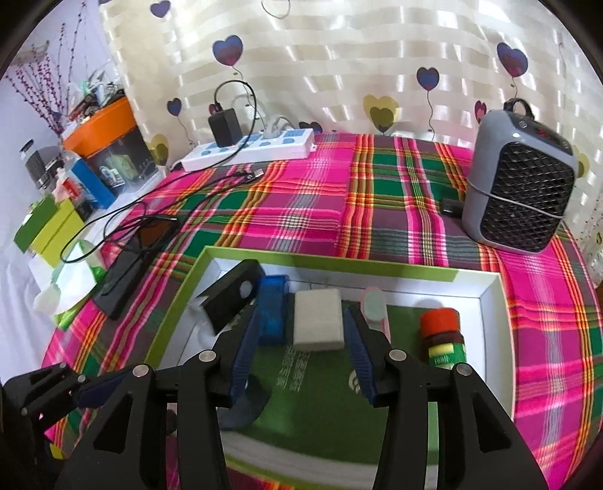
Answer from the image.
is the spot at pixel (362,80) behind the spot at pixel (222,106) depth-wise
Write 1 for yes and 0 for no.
0
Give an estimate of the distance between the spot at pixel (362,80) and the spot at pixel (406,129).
About 11.7 cm.
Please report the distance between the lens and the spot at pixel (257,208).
About 26.5 cm.
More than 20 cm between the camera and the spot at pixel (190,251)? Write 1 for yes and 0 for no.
1
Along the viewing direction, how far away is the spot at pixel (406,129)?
About 34.3 cm.
